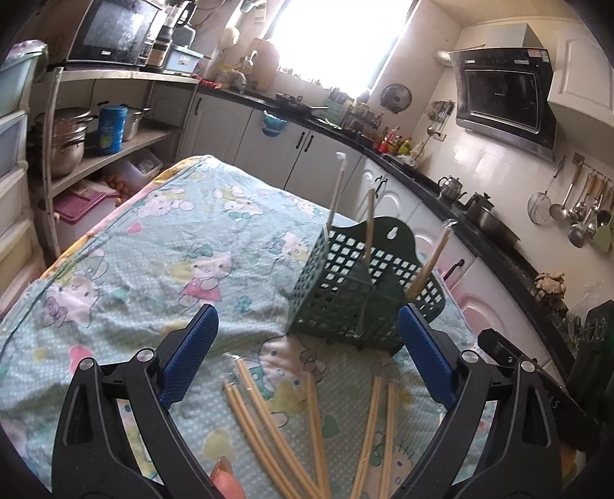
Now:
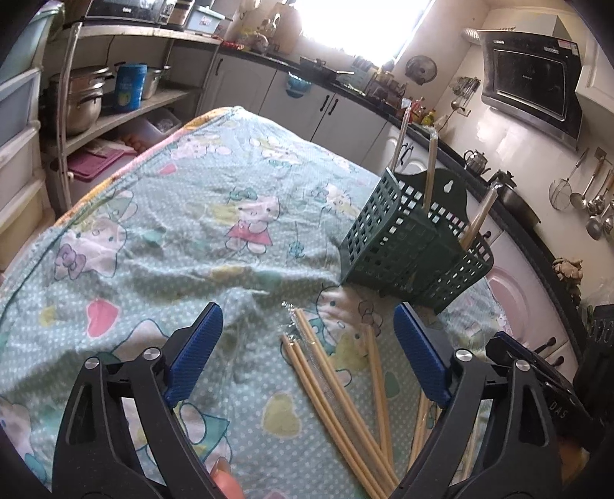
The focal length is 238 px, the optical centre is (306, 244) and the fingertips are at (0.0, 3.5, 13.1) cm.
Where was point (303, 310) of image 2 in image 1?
[245, 360]
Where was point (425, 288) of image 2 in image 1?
[373, 334]
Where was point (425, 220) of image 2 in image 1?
[360, 273]
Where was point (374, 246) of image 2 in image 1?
[310, 301]
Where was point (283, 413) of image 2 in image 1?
[221, 445]
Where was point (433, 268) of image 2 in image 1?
[376, 316]
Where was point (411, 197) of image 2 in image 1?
[353, 248]
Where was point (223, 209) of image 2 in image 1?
[180, 268]
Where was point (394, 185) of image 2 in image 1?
[325, 243]
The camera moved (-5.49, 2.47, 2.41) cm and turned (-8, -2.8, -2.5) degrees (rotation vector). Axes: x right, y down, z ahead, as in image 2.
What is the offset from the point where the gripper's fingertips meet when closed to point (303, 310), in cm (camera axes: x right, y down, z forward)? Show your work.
Match in image 1: (245, 360)
Lens distortion: too large to triangulate
Depth: about 21.5 cm
Right of the camera = (x - centre x) * depth / focal length = (303 - 306) * 21.5 / 238 = -0.3 cm
Down from the camera = (y - centre y) * depth / focal length = (310 - 244) * 21.5 / 238 = 6.0 cm
From the fingertips = (right, down, depth) - fingertips = (-0.3, 6.0, 21.5) - (0.0, 3.5, 13.1) = (-0.3, 2.5, 8.4) cm
Would closing now pinch that exact spot? no
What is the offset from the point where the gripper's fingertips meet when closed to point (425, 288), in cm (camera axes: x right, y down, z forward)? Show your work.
Match in image 1: (373, 334)
Lens distortion: too large to triangulate
Depth: about 27.5 cm
Right of the camera: about 15.3 cm
Down from the camera: about 5.7 cm
From the fingertips = (right, down, depth) - fingertips = (15.3, 5.7, 27.5) - (0.0, 3.5, 13.1) = (15.3, 2.2, 14.4) cm
Would closing now pinch that exact spot? no
